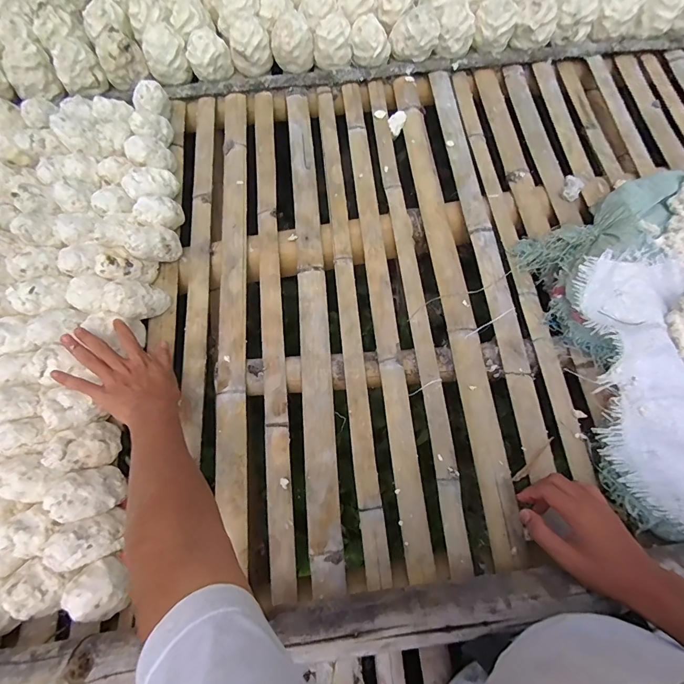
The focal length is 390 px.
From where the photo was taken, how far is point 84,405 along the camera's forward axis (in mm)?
539

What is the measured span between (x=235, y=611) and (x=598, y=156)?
36.99 inches

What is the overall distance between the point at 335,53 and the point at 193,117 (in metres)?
0.33

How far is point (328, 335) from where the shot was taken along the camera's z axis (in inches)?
24.56

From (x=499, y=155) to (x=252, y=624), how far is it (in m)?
0.85

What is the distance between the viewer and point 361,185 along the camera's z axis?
2.410 ft

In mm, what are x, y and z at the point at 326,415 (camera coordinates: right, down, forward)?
(-23, 109, 574)

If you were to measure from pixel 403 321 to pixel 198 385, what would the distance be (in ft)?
1.10

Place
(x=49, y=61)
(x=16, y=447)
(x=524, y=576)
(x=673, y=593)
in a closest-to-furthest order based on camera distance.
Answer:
(x=673, y=593), (x=524, y=576), (x=16, y=447), (x=49, y=61)

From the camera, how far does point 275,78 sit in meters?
0.82

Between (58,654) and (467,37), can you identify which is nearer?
(58,654)

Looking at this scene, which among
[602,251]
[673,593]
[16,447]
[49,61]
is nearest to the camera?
[673,593]

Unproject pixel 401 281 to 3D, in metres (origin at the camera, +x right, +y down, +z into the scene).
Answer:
(0.100, -0.101, 0.655)

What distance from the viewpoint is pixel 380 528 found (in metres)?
0.52

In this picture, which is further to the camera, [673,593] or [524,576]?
[524,576]

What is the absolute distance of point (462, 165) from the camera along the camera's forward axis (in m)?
0.74

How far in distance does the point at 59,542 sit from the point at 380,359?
0.47 m

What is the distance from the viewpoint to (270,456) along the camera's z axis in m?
0.56

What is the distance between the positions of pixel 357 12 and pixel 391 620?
104.7 cm

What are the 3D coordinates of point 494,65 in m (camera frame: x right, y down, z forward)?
(0.332, -0.601, 0.849)

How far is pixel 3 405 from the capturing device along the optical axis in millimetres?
514

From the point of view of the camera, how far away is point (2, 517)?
48.8 cm

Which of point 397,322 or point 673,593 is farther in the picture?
point 397,322
